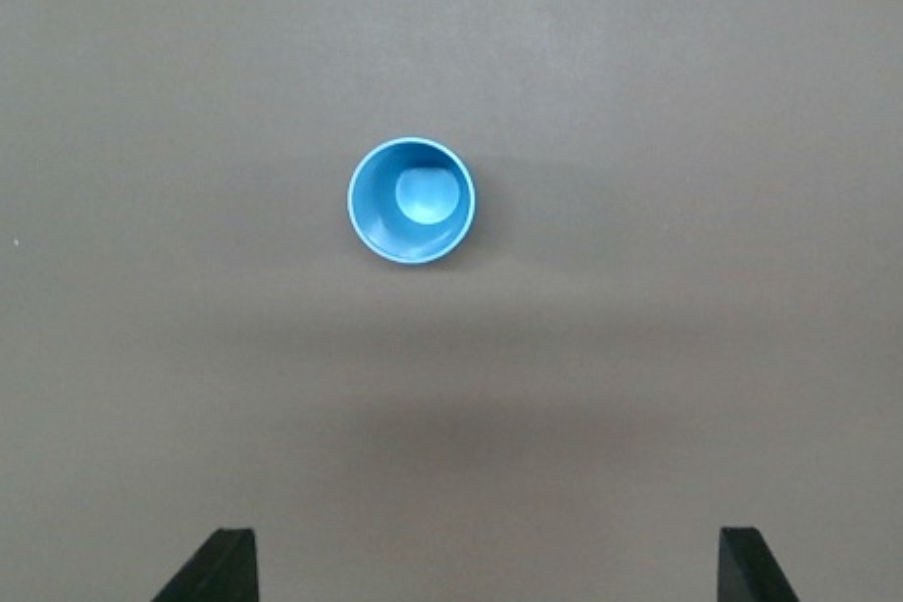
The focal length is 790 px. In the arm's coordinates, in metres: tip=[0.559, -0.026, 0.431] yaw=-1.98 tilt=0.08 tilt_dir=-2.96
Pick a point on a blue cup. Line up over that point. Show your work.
Blue cup: pixel (409, 188)
Spot straight below the gripper: (502, 243)
Gap right in the picture ≈ -0.069 m
Gap up in the picture ≈ 0.043 m
Picture right, in the arm's axes = (cos(yaw), sin(yaw)) = (cos(-1.98), sin(-1.98)) = (-0.398, -0.917)
Picture up, in the arm's axes = (-sin(yaw), cos(yaw)) = (0.917, -0.398)
Move = gap right * picture right + gap up * picture up = -0.069 * (-0.398, -0.917) + 0.043 * (0.917, -0.398) = (0.067, 0.046) m
New position = tip + move = (0.559, -0.026) + (0.067, 0.046) = (0.626, 0.020) m
Distance to move = sqrt(0.067^2 + 0.046^2) = 0.081 m
Already lined up (within 0.02 m)? 0.081 >= 0.02, so no
